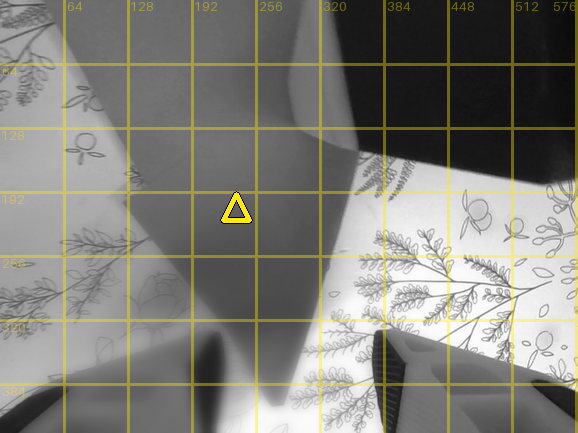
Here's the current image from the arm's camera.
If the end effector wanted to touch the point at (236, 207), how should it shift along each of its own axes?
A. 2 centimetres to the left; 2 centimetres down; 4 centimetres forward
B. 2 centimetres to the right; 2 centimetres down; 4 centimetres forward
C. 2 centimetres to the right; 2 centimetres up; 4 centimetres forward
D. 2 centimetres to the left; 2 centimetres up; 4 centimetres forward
D
